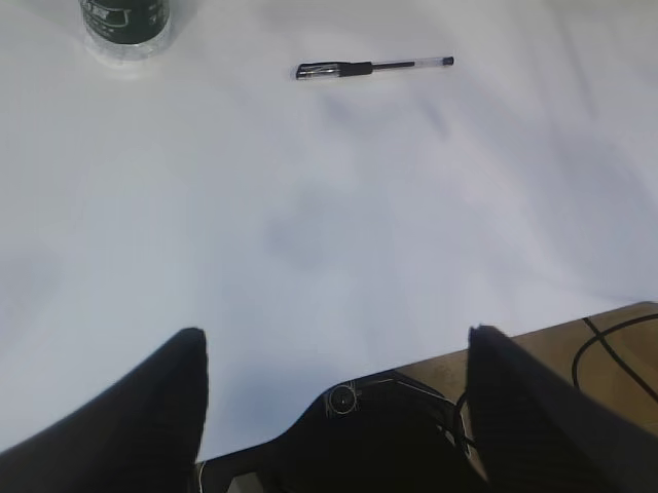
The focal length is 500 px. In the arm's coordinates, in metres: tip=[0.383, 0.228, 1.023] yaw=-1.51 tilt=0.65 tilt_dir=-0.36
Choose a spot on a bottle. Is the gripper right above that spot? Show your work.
Bottle: at (129, 30)
Where the gripper would land: (225, 348)
Error right in the picture ≈ -0.079 m
Error up in the picture ≈ 0.208 m
Picture right, in the arm's axes = (cos(yaw), sin(yaw)) = (cos(-1.51), sin(-1.51)) = (0.061, -0.998)
Picture up, in the arm's axes = (-sin(yaw), cos(yaw)) = (0.998, 0.061)
Move = error right · picture right + error up · picture up = -0.079 · (0.061, -0.998) + 0.208 · (0.998, 0.061) = (0.203, 0.092) m
Target = tip + move = (0.383, 0.228) + (0.203, 0.092) = (0.586, 0.320) m
Length of the move = √(0.203² + 0.092²) = 0.223 m
Lined up (within 0.02 m)? 0.223 ≥ 0.02, so no
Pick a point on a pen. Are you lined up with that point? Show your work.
Pen: at (323, 69)
Where the gripper would land: (225, 348)
Error right in the picture ≈ 0.066 m
Error up in the picture ≈ 0.226 m
Picture right, in the arm's axes = (cos(yaw), sin(yaw)) = (cos(-1.51), sin(-1.51)) = (0.061, -0.998)
Picture up, in the arm's axes = (-sin(yaw), cos(yaw)) = (0.998, 0.061)
Move = error right · picture right + error up · picture up = 0.066 · (0.061, -0.998) + 0.226 · (0.998, 0.061) = (0.230, -0.052) m
Target = tip + move = (0.383, 0.228) + (0.230, -0.052) = (0.613, 0.176) m
Length of the move = √(0.230² + (-0.052)²) = 0.236 m
Lined up (within 0.02 m)? 0.236 ≥ 0.02, so no
